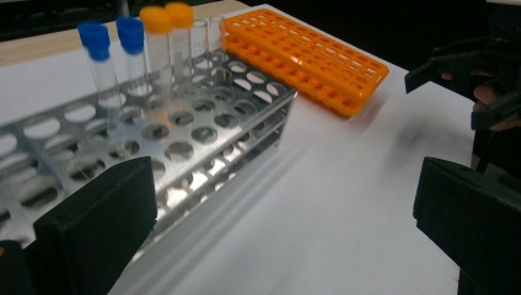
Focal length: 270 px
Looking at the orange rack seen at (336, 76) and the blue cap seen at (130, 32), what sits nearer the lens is the blue cap.
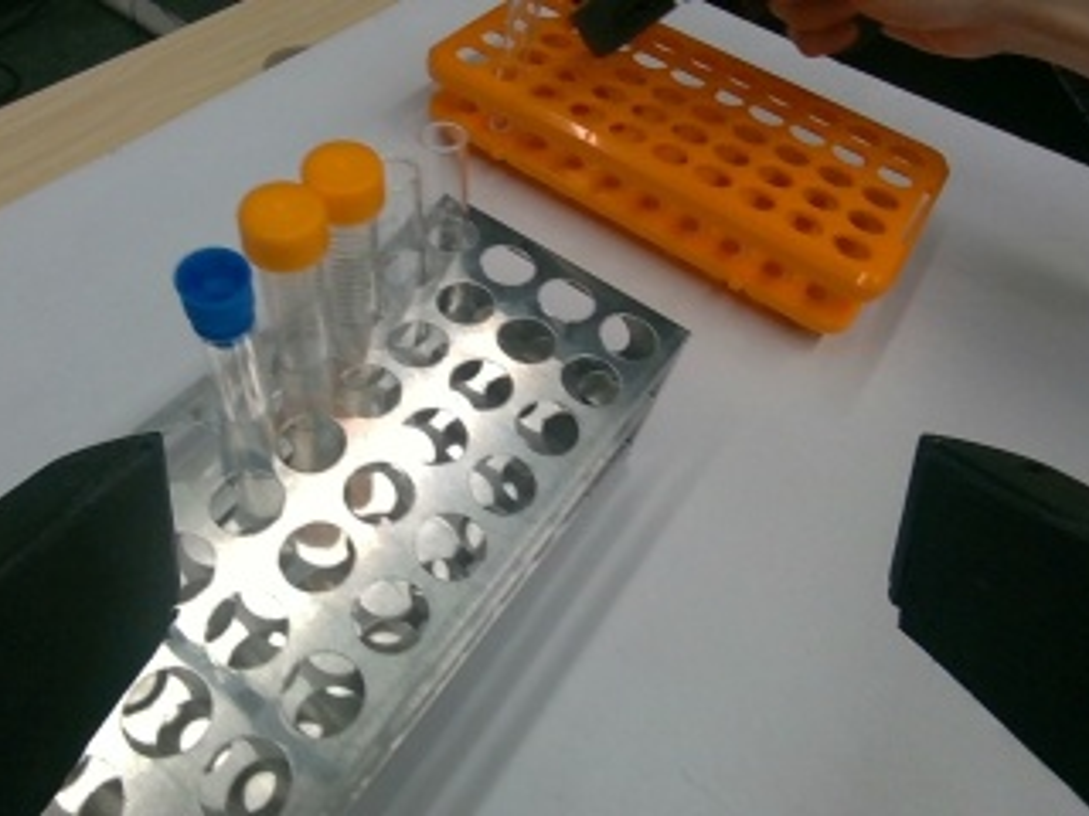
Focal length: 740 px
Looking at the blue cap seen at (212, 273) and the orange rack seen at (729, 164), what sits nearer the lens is the blue cap.
